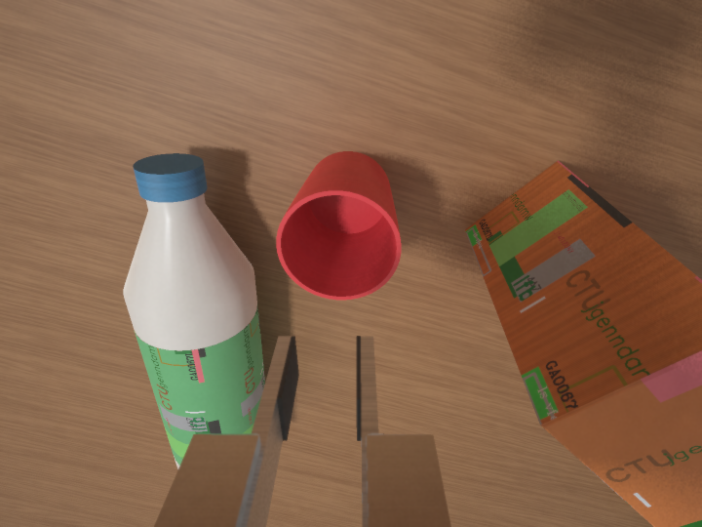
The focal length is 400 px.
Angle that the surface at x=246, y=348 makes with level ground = 67 degrees
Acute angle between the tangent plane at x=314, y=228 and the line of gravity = 3 degrees
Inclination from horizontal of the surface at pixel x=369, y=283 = 88 degrees
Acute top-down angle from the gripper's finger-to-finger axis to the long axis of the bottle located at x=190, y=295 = 86 degrees
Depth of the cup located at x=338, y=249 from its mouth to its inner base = 5.6 cm
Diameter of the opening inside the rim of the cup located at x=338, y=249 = 4.9 cm
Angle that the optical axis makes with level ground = 58 degrees
